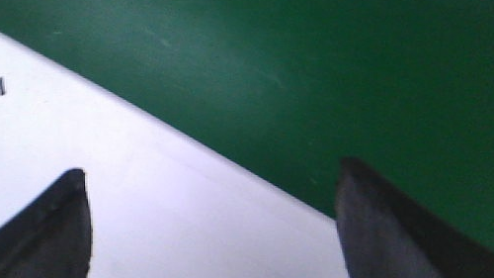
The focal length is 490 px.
Report fingertip-to-long green conveyor belt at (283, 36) range.
a: 349 millimetres b: 163 millimetres c: 745 millimetres
Answer:
b
